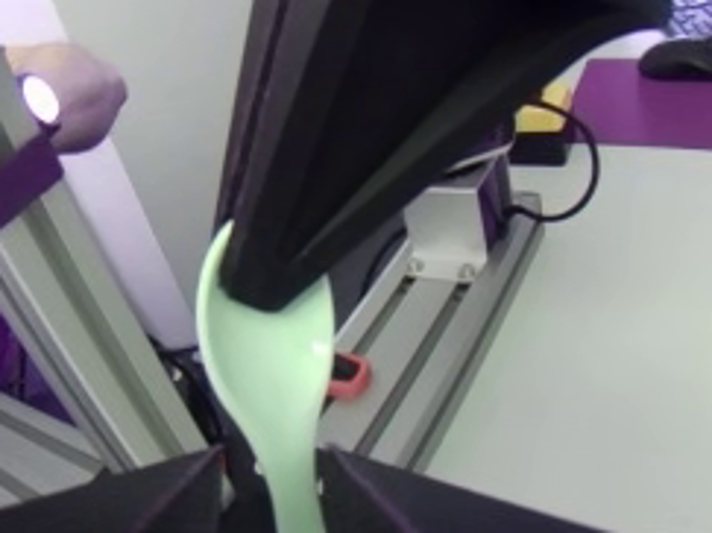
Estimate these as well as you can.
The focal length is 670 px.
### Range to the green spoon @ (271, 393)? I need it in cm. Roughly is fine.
approx. 11cm

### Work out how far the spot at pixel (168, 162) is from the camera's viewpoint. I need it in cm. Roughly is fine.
approx. 144cm

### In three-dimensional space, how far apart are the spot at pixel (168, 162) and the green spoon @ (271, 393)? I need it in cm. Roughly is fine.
approx. 142cm

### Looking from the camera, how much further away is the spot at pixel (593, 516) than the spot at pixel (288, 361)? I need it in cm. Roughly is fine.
approx. 21cm

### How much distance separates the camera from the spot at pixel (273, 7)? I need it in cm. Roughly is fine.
approx. 10cm

